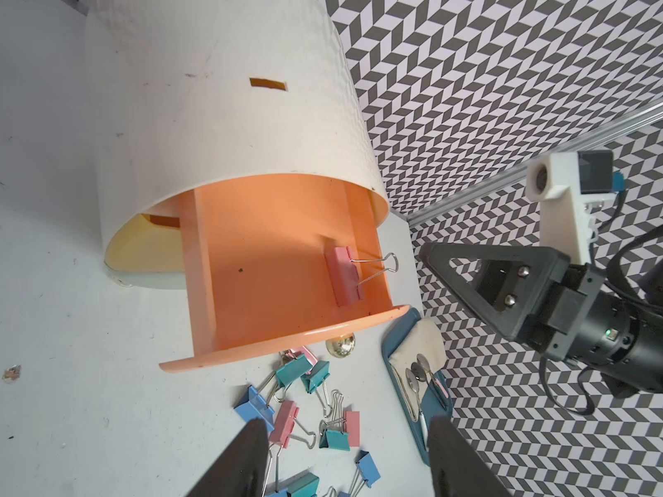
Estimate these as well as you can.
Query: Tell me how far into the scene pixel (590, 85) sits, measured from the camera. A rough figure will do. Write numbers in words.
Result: twenty-two inches
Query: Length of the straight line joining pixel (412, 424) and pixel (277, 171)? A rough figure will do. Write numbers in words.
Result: twenty-five inches
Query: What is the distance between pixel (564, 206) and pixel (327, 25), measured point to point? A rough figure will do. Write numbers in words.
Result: nine inches
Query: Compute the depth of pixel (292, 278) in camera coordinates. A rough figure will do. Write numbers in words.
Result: nine inches
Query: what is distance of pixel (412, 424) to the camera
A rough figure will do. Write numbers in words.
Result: twenty-four inches
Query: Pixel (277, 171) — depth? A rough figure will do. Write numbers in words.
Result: six inches
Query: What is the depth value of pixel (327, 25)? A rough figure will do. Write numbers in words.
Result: ten inches
